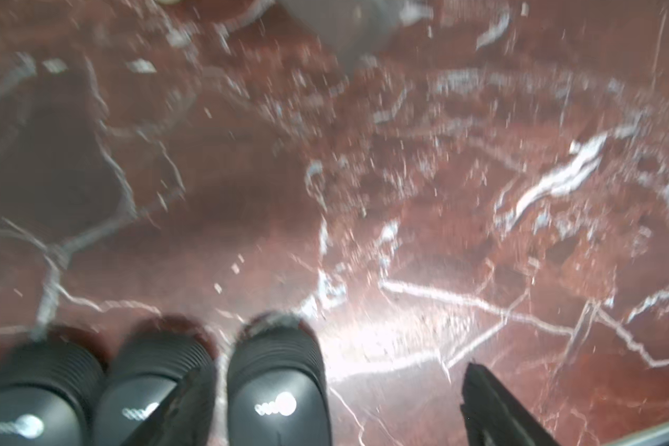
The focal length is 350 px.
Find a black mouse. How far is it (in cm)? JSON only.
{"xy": [279, 412], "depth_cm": 19.3}
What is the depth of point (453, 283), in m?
0.241
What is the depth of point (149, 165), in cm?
21.9
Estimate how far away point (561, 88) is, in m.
0.259
